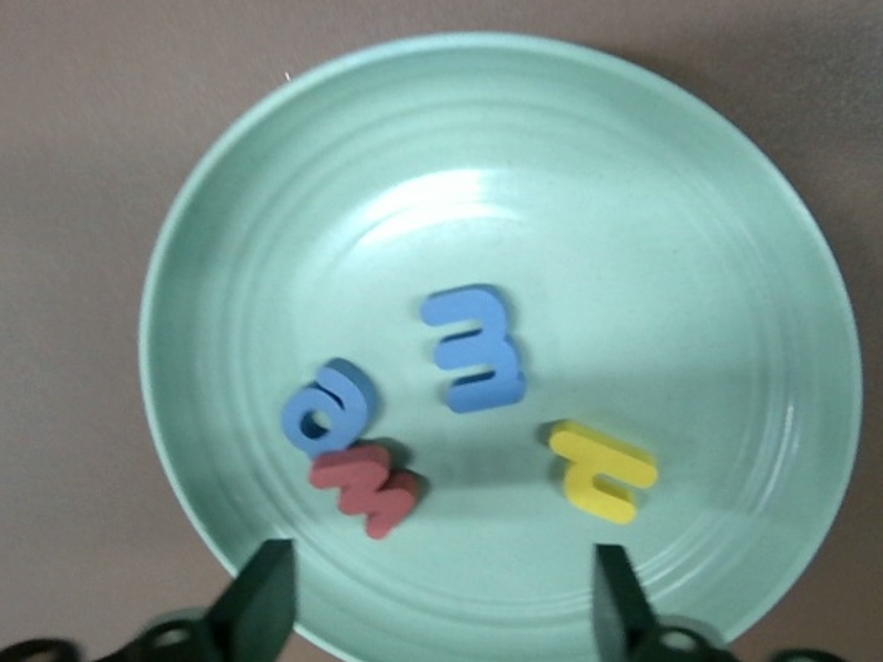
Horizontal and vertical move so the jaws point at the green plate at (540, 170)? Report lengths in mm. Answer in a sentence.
The offset is 25 mm to the right and 108 mm up.

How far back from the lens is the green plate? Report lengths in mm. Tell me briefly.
174 mm or so.

